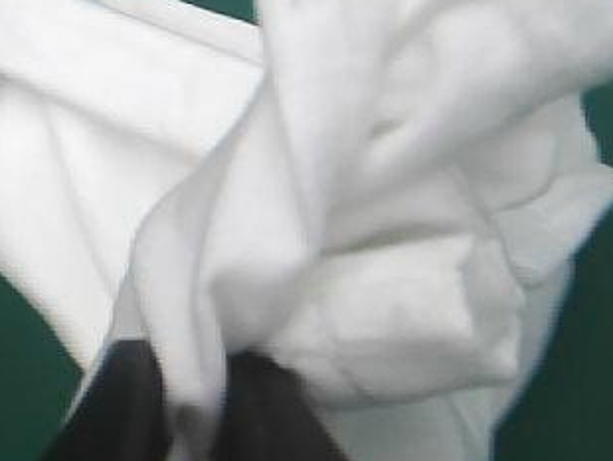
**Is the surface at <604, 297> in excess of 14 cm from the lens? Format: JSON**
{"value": true}

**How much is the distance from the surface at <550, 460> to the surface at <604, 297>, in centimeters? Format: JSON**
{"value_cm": 4.8}

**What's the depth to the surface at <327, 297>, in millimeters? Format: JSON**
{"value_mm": 118}

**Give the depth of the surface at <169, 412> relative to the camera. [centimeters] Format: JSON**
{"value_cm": 10.7}

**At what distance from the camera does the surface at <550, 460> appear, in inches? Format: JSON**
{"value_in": 11.6}

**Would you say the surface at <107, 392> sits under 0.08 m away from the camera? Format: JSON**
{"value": false}

